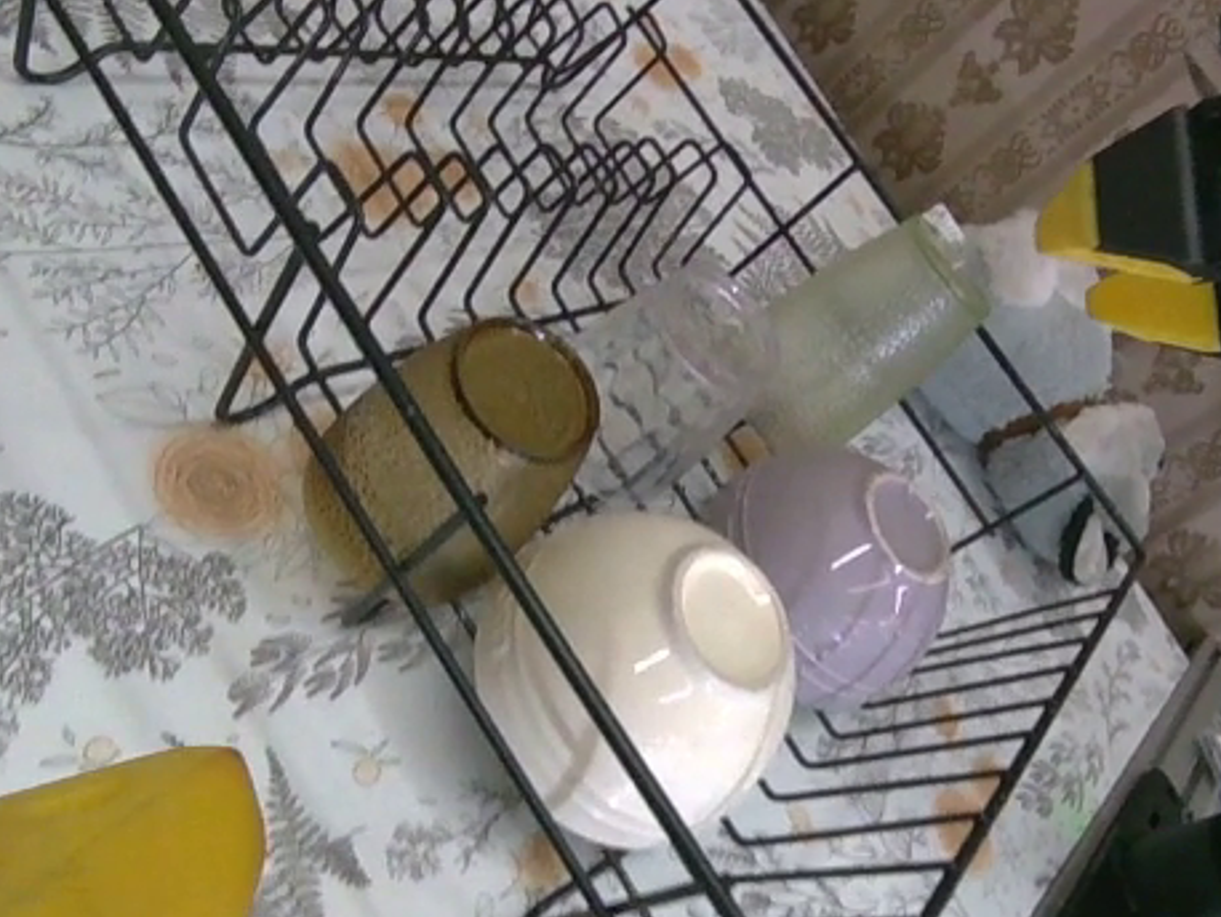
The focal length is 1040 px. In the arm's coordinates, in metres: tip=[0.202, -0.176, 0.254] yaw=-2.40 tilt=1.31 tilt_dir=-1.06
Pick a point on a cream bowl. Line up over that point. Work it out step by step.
Cream bowl: at (651, 675)
Going straight down, the gripper lands: below the picture
Offset right in the picture ≈ 0.092 m
Offset up in the picture ≈ 0.115 m
Picture right, in the arm's axes = (cos(yaw), sin(yaw)) = (cos(-2.40), sin(-2.40)) = (-0.737, -0.675)
Picture up, in the arm's axes = (-sin(yaw), cos(yaw)) = (0.675, -0.737)
Move = offset right × picture right + offset up × picture up = 0.092 × (-0.737, -0.675) + 0.115 × (0.675, -0.737) = (0.010, -0.147) m
Target = tip + move = (0.202, -0.176) + (0.010, -0.147) = (0.212, -0.323) m
Distance to move = √(0.010² + (-0.147)²) = 0.147 m
Already lined up (within 0.02 m)? 0.147 ≥ 0.02, so no
